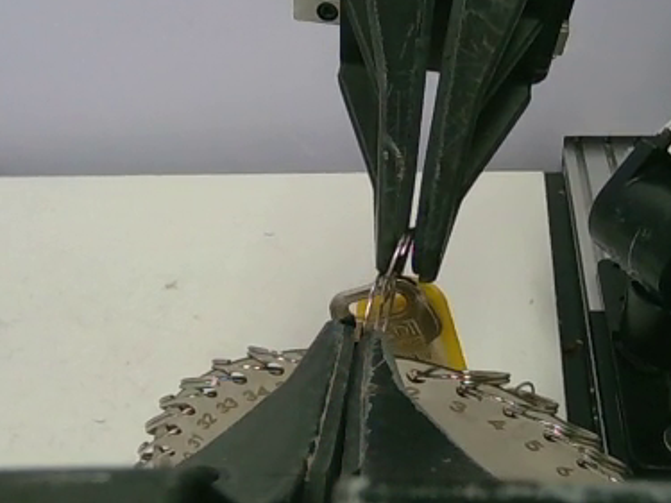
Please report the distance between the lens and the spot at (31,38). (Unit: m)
0.763 m

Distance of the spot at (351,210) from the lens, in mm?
669 mm

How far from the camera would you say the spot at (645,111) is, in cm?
68.2 cm

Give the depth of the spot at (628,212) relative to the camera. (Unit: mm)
392 mm

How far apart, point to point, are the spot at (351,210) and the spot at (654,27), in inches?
12.9 in

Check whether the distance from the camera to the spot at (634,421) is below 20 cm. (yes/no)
no

